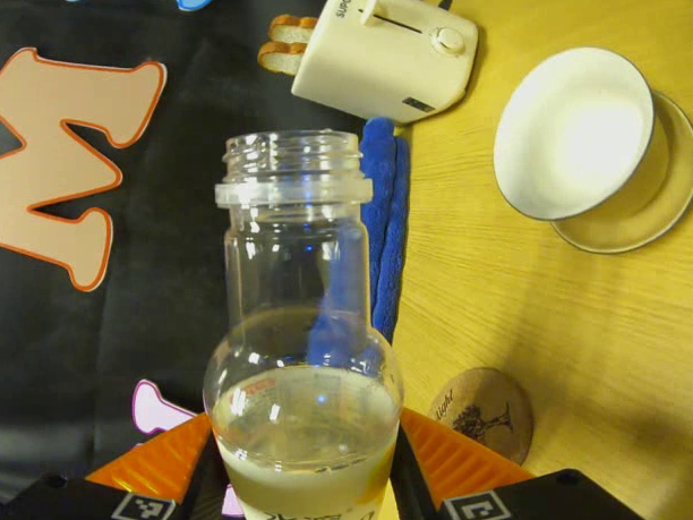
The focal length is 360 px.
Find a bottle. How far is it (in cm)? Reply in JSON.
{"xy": [304, 378], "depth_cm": 8.9}
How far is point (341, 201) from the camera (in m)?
0.09
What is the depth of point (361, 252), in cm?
9.3
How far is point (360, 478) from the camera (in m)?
0.09
